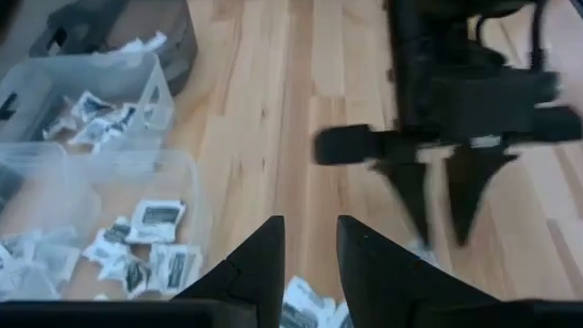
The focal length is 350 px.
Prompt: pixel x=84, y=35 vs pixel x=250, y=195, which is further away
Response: pixel x=84, y=35

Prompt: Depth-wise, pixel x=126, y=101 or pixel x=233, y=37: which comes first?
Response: pixel x=126, y=101

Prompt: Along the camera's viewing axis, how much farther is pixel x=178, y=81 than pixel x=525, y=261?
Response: 173 millimetres

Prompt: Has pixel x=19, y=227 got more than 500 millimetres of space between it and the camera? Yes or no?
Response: no

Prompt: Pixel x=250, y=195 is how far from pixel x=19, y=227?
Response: 263 millimetres

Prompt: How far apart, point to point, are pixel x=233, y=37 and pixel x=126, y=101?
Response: 193 millimetres

